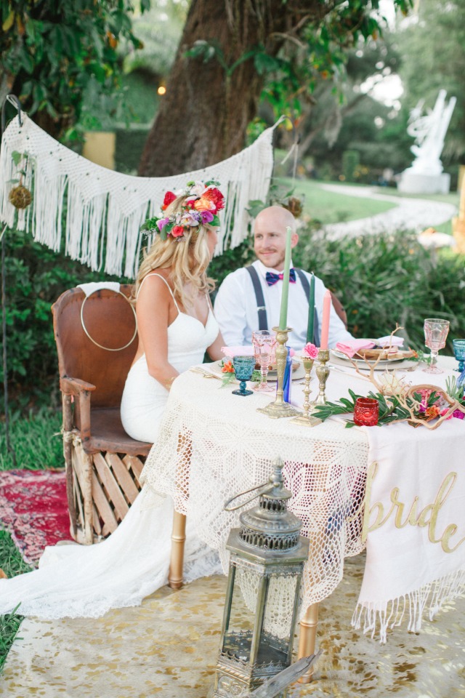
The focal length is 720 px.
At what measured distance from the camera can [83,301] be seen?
3.63m

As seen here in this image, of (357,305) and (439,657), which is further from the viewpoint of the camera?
(357,305)

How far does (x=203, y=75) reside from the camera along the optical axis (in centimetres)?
550

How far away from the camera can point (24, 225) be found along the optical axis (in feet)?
13.6

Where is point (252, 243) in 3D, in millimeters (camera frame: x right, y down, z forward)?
(140, -739, 5000)

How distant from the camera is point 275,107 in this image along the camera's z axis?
6480 millimetres

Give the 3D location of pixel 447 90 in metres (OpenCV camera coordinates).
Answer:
(7.67, -9.22, 25.55)

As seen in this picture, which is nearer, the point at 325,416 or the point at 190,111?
the point at 325,416

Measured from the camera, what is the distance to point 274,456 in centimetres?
227

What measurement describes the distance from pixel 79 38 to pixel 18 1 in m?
0.52

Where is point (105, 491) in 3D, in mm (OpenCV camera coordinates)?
(-604, 677, 3408)

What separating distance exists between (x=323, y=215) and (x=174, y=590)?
1456 cm

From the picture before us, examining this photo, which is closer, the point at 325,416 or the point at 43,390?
the point at 325,416

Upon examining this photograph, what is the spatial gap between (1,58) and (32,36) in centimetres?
39

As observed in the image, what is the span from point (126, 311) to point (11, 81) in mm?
1995

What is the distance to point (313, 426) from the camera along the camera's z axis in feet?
7.50

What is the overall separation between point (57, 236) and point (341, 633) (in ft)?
8.88

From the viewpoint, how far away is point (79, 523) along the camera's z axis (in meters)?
3.46

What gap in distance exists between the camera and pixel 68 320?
3.52 metres

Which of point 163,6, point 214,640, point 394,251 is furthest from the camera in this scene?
point 163,6

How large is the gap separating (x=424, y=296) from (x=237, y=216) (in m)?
2.20

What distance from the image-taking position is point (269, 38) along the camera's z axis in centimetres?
545

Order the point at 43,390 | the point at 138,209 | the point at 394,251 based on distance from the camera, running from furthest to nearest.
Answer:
the point at 394,251 > the point at 43,390 > the point at 138,209
